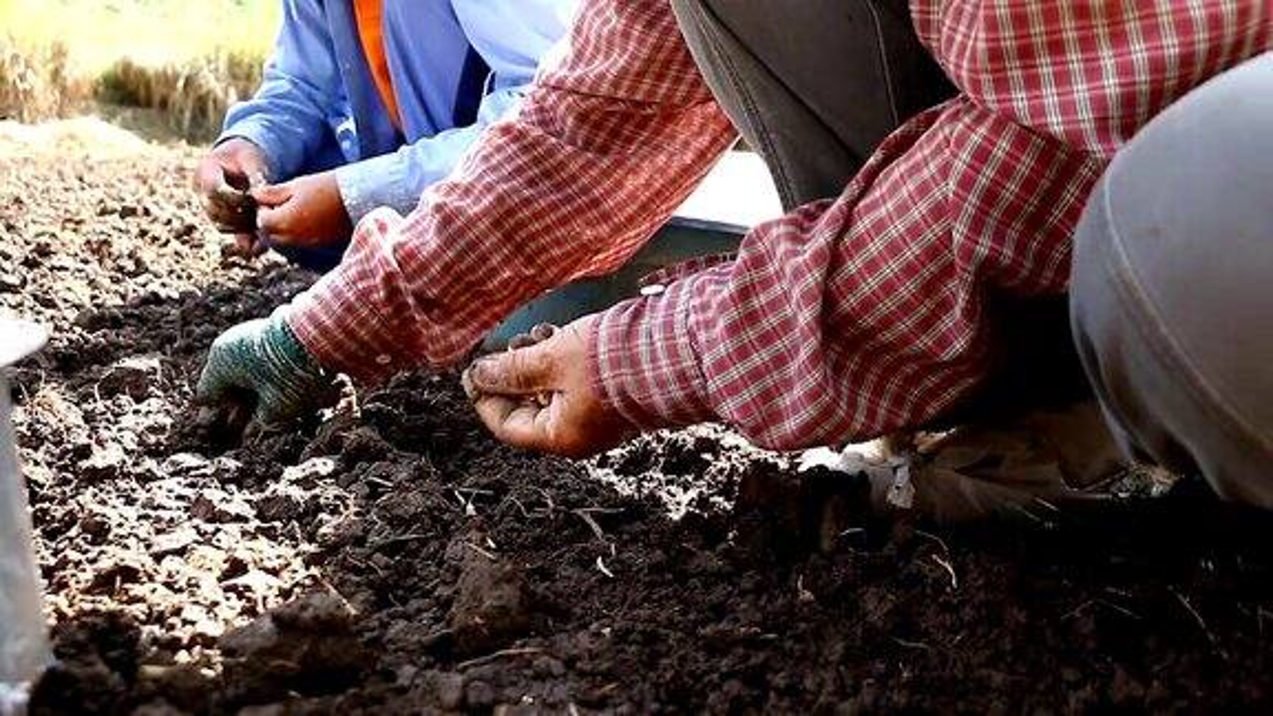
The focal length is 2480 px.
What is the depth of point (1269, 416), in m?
1.33
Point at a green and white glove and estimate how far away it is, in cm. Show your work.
Pixel: (264, 374)
Opposite edges: (204, 365), (334, 390)
Size in the image = sqrt((334 - 204)^2 + (390 - 365)^2) = 132 px
Actual size: about 10.0 cm
Distance from the camera = focal length * actual size / size in the image = 2480 * 10.0 / 132 = 187.9 cm
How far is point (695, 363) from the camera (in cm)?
160.4
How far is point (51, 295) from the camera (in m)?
2.26
